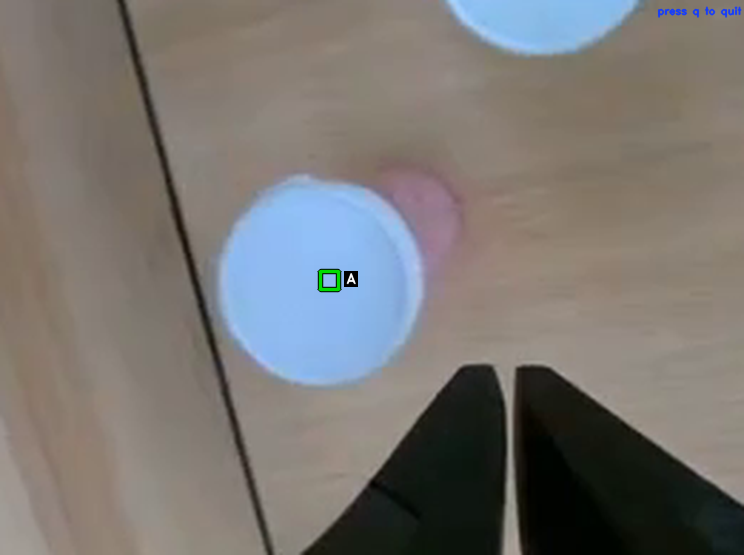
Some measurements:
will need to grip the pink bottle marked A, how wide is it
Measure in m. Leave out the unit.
0.026
